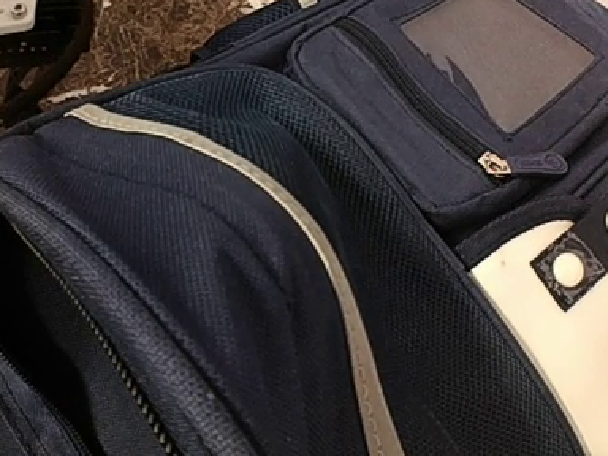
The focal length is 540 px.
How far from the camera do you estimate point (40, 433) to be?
0.504ft

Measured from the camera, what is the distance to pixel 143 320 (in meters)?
0.084

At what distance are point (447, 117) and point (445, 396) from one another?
0.404 feet

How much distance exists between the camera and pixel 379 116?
232 mm

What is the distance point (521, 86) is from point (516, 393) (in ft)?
0.499

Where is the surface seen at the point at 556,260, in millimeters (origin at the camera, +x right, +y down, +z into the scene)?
(107, 14, 213)

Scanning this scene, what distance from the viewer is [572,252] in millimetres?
214

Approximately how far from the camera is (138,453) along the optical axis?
0.519 ft

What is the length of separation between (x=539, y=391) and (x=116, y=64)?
307 mm

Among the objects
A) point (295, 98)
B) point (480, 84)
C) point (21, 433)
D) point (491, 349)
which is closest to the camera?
point (21, 433)

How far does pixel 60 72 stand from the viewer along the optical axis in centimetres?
21.4

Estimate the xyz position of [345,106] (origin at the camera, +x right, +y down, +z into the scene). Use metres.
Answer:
(0.018, -0.052, 0.231)

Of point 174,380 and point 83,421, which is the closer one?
point 174,380

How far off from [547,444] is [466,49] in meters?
0.189

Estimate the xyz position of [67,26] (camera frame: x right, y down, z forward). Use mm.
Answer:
(-98, -83, 200)

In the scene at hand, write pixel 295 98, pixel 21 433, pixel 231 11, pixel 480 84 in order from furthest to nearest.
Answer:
pixel 231 11, pixel 480 84, pixel 295 98, pixel 21 433

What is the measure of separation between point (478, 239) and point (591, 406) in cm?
8.5

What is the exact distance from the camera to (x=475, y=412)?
184mm

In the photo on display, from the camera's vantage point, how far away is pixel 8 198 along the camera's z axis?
0.102 m

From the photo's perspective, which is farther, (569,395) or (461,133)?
(461,133)

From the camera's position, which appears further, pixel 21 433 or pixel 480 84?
pixel 480 84

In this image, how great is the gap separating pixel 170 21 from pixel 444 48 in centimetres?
19.5

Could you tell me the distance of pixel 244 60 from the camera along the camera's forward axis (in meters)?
0.241
